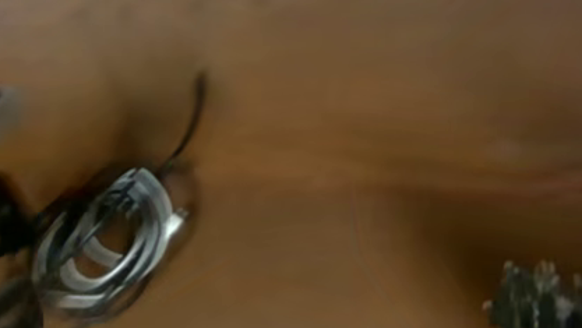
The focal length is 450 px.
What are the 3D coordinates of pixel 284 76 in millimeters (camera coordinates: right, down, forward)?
(-8, -91, 466)

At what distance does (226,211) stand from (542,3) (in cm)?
34.8

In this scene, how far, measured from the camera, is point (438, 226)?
13.64 inches

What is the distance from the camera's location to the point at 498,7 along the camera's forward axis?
0.440m

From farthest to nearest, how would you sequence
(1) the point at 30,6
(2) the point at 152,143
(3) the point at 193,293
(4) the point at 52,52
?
(1) the point at 30,6 > (4) the point at 52,52 > (2) the point at 152,143 > (3) the point at 193,293

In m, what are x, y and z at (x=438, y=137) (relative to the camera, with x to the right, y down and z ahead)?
(0.122, -0.022, 0.386)

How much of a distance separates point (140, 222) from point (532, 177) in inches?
12.77

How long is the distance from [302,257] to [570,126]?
230 mm

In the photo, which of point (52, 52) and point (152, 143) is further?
point (52, 52)

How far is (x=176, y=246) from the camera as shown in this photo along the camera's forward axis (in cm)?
39.3

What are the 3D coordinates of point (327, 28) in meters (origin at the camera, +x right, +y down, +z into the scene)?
(0.038, -0.146, 0.486)

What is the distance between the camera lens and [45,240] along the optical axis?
0.379 m

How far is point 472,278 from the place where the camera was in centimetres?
32.2

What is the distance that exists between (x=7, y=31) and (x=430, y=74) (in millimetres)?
642

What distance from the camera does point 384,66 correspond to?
0.440m

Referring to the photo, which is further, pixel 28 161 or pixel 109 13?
pixel 109 13

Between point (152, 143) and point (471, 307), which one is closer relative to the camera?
point (471, 307)

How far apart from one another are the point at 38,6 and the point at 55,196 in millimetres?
399

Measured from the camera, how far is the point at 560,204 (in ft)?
1.095

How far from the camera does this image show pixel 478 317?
0.309m

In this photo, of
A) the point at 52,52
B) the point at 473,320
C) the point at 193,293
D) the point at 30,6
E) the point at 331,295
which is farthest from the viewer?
the point at 30,6

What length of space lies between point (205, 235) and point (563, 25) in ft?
1.196

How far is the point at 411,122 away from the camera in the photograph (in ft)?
1.311
